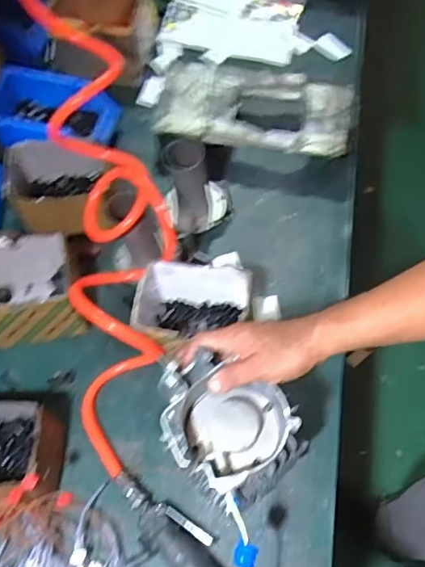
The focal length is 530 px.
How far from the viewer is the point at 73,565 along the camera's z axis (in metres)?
0.603

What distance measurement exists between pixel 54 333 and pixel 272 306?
0.317m

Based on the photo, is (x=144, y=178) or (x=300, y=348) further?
(x=144, y=178)

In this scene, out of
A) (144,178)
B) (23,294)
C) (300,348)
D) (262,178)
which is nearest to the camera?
(300,348)

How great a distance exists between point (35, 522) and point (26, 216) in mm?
429

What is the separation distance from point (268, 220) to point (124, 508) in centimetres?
50.0

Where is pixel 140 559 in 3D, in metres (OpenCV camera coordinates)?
(-0.091, 0.347, 0.624)

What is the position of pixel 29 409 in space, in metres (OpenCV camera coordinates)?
(-0.220, 0.159, 0.658)

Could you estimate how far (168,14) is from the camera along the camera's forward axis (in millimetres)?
1120

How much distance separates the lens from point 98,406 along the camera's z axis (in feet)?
2.367

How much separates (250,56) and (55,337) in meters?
0.681

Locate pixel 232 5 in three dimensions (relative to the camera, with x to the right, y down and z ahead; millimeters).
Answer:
(50, -520, 1152)

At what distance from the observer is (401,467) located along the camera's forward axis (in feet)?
4.406

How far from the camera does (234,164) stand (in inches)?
37.02

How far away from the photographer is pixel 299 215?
0.898 metres

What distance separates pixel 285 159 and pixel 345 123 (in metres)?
0.123

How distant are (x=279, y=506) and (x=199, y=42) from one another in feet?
2.844

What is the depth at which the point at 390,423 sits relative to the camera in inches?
54.41

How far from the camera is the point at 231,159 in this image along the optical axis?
3.066ft

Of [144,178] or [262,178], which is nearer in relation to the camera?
[144,178]

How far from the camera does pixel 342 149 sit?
89.7cm

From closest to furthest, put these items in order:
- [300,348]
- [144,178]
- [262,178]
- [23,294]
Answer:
[300,348] → [144,178] → [23,294] → [262,178]
